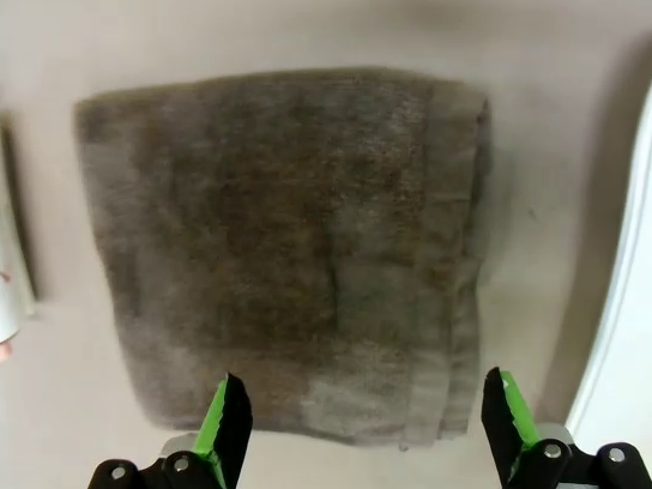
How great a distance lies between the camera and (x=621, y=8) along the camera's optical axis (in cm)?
11.9

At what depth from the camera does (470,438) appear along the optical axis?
0.653ft

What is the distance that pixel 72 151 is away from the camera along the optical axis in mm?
180

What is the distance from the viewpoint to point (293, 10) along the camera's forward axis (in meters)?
0.14

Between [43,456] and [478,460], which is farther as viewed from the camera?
[43,456]

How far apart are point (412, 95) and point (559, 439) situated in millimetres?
109

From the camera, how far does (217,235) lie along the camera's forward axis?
0.17m

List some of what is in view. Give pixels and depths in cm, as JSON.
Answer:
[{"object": "shiny steel tray", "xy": [637, 319], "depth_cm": 15.8}, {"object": "folded brown cloth", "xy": [283, 247], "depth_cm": 16.7}]

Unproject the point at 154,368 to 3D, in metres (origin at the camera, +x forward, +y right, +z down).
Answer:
(0.204, -0.087, 0.062)

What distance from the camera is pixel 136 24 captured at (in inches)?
6.05

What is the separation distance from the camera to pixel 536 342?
0.17m

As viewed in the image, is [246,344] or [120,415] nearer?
[246,344]

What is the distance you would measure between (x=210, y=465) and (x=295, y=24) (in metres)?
0.14

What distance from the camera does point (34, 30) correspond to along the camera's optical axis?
0.526ft

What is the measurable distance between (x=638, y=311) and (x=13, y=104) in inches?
12.41

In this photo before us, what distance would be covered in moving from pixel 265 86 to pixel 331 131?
28 millimetres

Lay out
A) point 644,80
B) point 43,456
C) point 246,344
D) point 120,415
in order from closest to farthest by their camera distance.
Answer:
1. point 644,80
2. point 246,344
3. point 120,415
4. point 43,456

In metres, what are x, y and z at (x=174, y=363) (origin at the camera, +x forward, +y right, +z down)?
(0.200, -0.075, 0.058)
